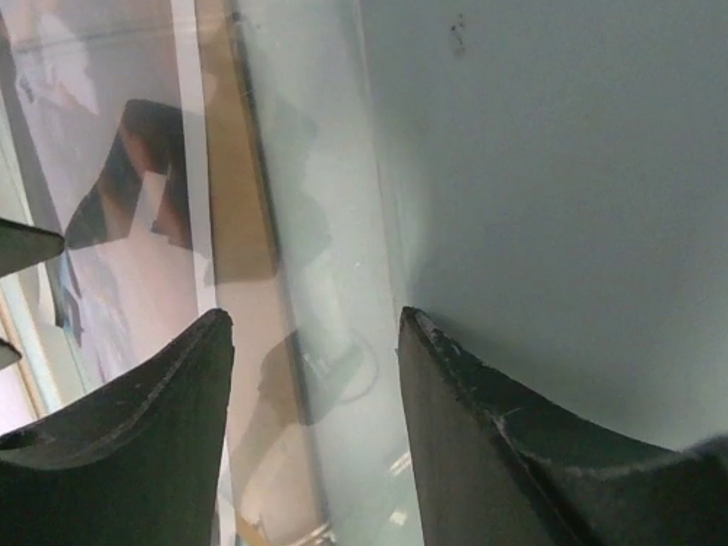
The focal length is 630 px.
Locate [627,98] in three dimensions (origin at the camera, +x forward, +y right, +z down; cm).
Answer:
(9.5, 3.9, -2.6)

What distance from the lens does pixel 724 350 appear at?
3.87 inches

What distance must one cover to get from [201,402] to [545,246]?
0.067 m

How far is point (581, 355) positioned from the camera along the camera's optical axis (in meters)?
0.118

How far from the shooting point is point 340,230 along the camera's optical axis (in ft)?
0.526

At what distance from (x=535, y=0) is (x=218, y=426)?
0.098 metres

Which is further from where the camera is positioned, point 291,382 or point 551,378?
point 291,382

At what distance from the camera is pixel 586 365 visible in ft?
0.388

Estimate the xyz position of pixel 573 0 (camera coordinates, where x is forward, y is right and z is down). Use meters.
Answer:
(0.096, 0.032, -0.042)

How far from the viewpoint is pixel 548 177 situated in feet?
0.361

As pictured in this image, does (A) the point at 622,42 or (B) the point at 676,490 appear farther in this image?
(A) the point at 622,42

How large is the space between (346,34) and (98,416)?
0.309 ft

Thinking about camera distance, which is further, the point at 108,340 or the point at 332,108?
the point at 108,340

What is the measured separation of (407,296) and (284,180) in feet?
0.167

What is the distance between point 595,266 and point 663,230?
14 mm

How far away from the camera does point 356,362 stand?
176 millimetres

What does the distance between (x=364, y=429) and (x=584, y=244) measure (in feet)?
0.323

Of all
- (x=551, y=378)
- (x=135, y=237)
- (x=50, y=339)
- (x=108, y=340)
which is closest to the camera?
(x=551, y=378)

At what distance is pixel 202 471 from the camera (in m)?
0.108

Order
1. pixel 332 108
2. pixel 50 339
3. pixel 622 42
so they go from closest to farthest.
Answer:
pixel 622 42 < pixel 332 108 < pixel 50 339

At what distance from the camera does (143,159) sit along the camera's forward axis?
0.797 feet

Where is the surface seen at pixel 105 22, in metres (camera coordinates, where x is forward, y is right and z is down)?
(0.227, -0.099, -0.095)

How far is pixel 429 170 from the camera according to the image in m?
0.131
